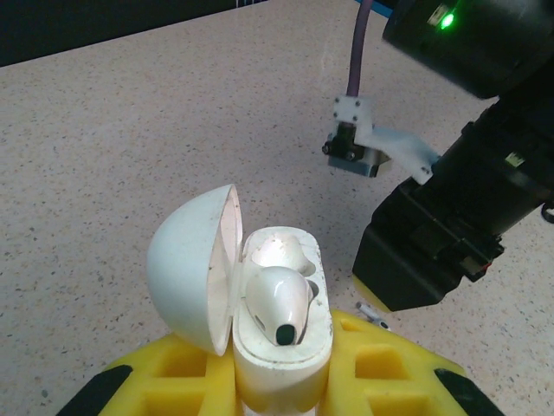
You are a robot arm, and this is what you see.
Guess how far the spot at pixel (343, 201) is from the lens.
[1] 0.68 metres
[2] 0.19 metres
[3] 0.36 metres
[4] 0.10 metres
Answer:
3
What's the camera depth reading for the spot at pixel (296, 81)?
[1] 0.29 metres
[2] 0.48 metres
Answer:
2
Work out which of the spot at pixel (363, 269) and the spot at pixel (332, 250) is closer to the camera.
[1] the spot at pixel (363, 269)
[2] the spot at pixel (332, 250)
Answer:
1
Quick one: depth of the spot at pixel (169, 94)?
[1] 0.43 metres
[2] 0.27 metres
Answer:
1
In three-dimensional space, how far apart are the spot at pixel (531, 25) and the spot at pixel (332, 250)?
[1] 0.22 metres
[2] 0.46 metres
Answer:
1
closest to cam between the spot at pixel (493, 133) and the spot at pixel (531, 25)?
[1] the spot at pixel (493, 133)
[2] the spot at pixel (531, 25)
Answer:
2
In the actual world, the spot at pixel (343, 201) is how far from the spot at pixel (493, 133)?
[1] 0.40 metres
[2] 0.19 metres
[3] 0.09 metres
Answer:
2
